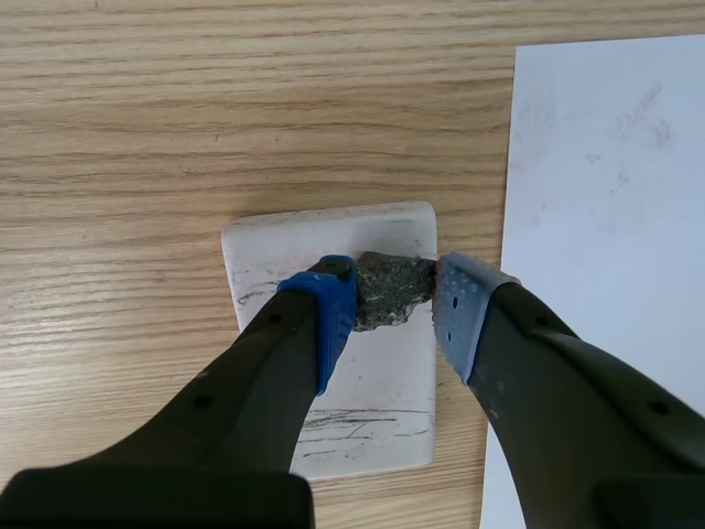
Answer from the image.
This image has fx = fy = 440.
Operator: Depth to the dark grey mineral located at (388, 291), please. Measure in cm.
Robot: 13.3
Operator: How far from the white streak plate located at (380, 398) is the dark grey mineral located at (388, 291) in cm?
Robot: 3.5
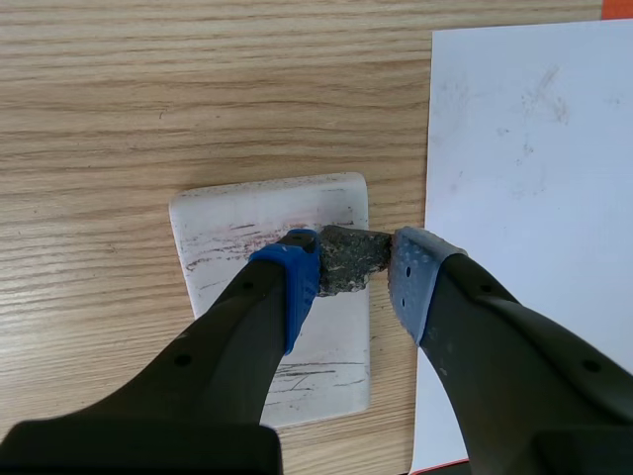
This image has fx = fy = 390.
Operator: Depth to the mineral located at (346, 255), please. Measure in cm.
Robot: 13.2
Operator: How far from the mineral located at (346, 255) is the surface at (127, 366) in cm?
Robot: 9.4
